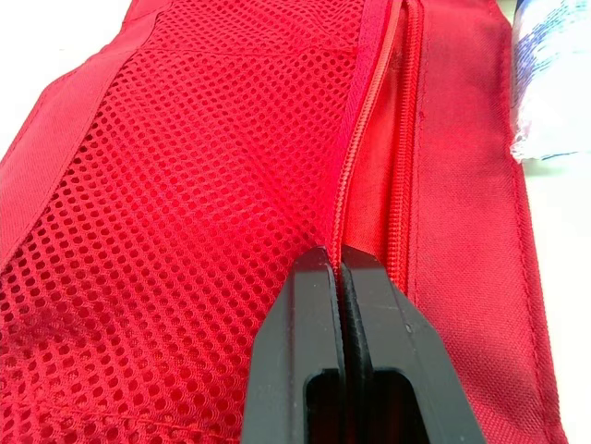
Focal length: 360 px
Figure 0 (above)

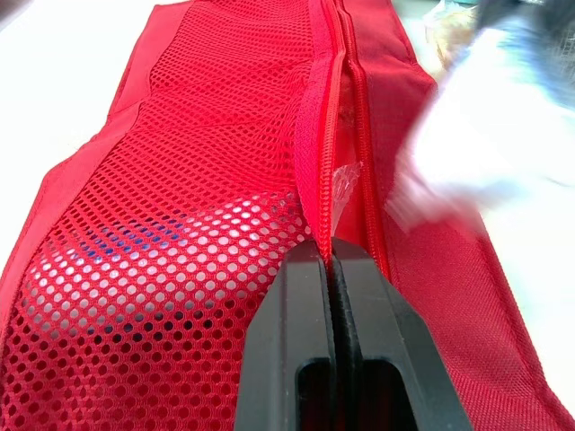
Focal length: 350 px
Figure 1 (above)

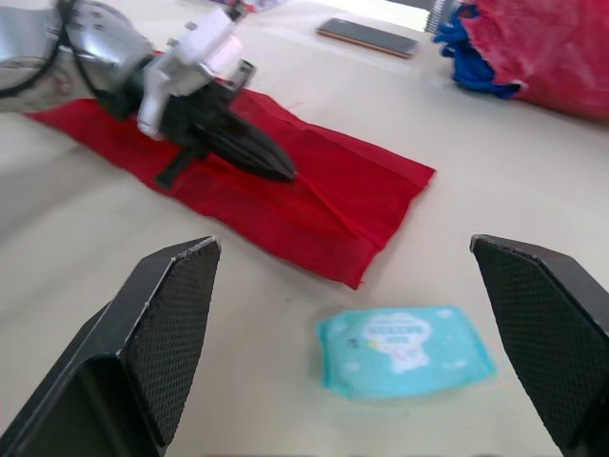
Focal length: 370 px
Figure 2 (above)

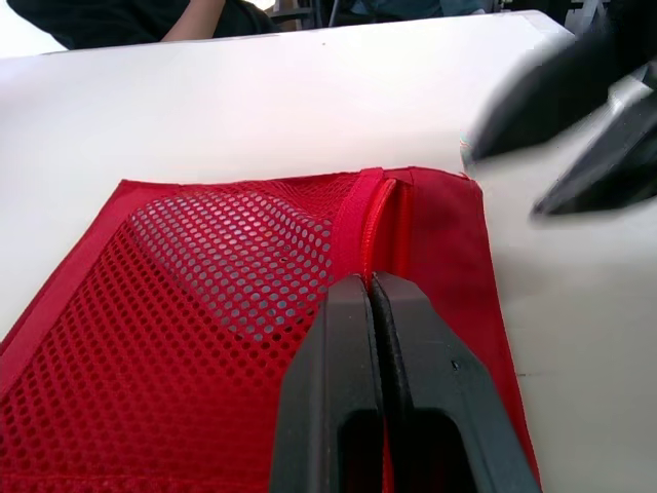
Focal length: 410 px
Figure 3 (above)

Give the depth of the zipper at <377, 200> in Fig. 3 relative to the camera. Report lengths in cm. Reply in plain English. About 13.6 cm.
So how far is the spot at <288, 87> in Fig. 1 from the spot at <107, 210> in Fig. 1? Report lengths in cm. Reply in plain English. Around 9.4 cm, point to point.
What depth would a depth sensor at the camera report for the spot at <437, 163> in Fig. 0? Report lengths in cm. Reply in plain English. It's roughly 11.2 cm from the lens.
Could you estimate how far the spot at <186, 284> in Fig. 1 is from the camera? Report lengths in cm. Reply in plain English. Approximately 10.1 cm.
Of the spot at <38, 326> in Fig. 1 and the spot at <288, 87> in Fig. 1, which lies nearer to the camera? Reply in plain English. Should be the spot at <38, 326> in Fig. 1.
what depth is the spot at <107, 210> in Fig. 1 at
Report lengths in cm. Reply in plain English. Its depth is about 12.6 cm.
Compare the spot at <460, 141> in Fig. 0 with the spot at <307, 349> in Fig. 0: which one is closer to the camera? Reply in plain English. I'd say the spot at <307, 349> in Fig. 0.
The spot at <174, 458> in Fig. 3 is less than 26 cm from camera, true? yes
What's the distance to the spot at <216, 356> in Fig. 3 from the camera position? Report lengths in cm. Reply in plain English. The spot at <216, 356> in Fig. 3 sits about 12.6 cm away.
